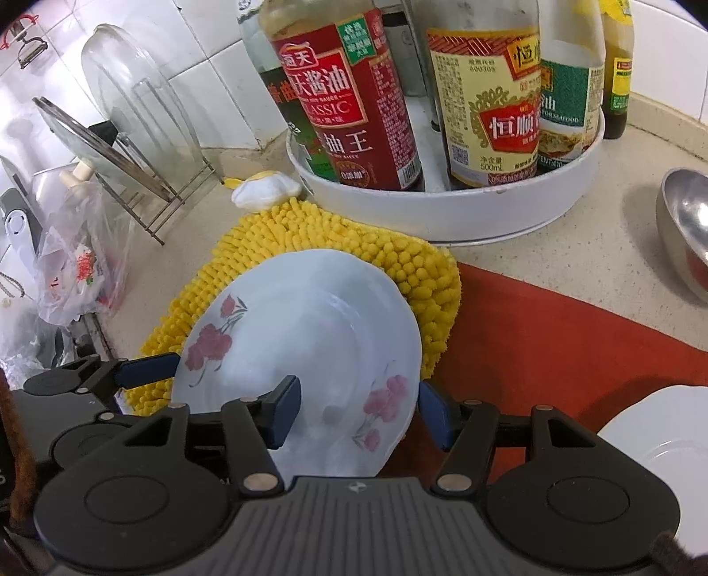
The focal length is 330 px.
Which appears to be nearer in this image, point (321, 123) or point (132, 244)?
point (321, 123)

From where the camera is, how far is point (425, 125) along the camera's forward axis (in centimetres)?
27.3

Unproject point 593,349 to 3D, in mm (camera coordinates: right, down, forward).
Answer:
(133, 23, 150)

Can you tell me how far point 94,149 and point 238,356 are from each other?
26.6cm

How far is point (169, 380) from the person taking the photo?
0.214 meters

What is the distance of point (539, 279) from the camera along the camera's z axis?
0.603ft

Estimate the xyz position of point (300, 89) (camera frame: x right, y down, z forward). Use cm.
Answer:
(-3.0, -11.5, 14.6)

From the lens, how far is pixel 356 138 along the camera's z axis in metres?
0.167

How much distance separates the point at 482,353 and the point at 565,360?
0.161 ft

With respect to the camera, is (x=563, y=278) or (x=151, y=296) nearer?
(x=563, y=278)

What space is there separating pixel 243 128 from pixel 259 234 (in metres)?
0.143

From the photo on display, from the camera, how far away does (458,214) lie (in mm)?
179

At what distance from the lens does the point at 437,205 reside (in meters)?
0.177

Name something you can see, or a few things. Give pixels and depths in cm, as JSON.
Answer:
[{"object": "plate", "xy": [305, 350], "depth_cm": 16.3}]

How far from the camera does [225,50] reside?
0.247 meters

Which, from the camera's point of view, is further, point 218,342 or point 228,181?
point 228,181

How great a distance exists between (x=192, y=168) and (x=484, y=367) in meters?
0.380

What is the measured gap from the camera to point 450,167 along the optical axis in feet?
0.592
